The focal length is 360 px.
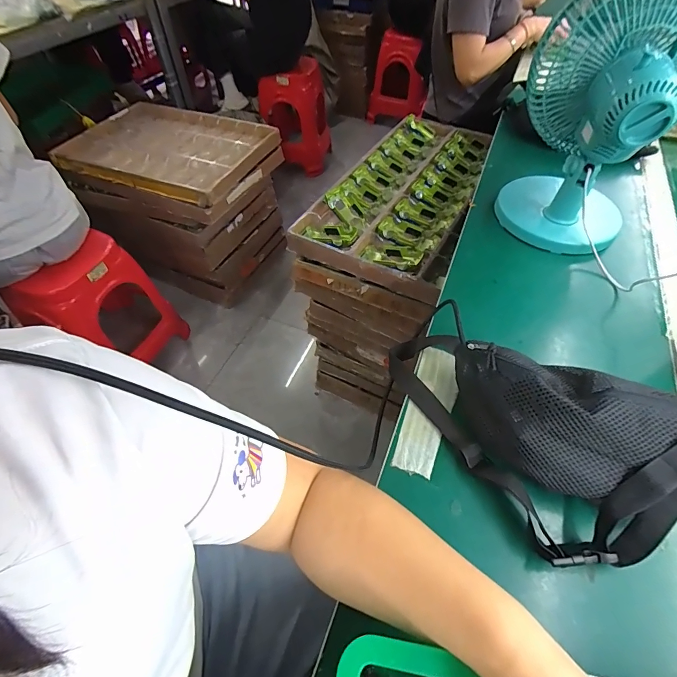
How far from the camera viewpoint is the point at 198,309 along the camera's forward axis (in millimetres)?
1454

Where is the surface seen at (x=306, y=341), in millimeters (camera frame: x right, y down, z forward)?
(-124, 14, 1422)

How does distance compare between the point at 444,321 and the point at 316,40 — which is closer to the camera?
the point at 444,321

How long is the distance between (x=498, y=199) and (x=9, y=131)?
1.022 m

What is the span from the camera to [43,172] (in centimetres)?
86.3

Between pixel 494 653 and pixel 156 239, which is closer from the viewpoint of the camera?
pixel 494 653

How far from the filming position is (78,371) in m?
0.177

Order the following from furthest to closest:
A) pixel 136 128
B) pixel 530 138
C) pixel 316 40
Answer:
pixel 316 40
pixel 136 128
pixel 530 138

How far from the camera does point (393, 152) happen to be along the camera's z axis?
973 millimetres

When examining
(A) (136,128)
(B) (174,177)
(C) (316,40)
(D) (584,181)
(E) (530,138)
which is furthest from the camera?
(C) (316,40)

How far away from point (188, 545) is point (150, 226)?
1.244 m

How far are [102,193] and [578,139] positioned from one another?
4.428 ft

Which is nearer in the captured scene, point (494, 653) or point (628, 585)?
point (494, 653)

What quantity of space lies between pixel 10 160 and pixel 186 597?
994 millimetres

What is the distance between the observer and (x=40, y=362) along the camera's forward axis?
172 mm

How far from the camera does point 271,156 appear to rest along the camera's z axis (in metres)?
1.325

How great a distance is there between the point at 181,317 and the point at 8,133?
70.0cm

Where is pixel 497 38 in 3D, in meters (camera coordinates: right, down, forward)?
(0.445, -0.843, 1.023)

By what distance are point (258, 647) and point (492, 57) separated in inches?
55.09

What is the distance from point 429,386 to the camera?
0.439m

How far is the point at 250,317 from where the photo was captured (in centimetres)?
148.8

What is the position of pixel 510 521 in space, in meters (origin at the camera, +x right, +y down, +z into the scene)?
(0.167, 0.177, 0.352)

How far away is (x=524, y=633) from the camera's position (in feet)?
0.680
